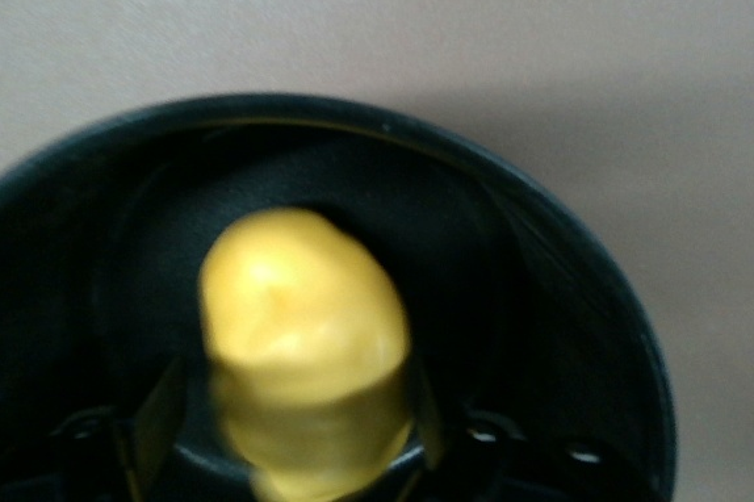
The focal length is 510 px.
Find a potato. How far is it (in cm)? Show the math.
Pixel: (305, 331)
Opposite edges: (211, 366), (410, 342)
Span in pixels = √((410 − 211)² + (366 − 342)²) = 200 px
Physical span ≈ 5.8 cm
Distance = focal length × physical span ÷ span in pixels = 510 × 5.8 ÷ 200 = 14.8 cm
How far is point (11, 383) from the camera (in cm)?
14.8
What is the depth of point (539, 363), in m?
0.171
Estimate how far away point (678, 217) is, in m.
0.179
